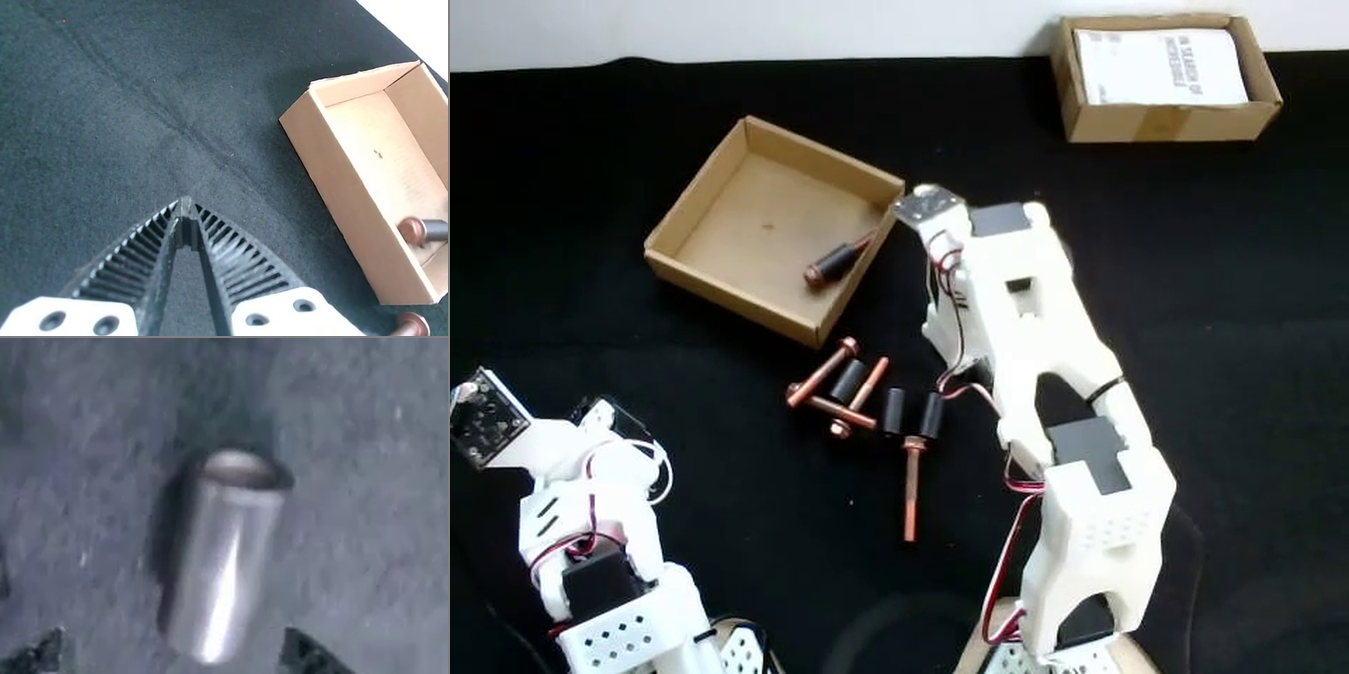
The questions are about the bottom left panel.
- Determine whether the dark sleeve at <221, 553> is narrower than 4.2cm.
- yes
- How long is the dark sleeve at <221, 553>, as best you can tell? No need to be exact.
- About 4cm.
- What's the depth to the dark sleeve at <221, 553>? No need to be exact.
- Maybe 14cm.
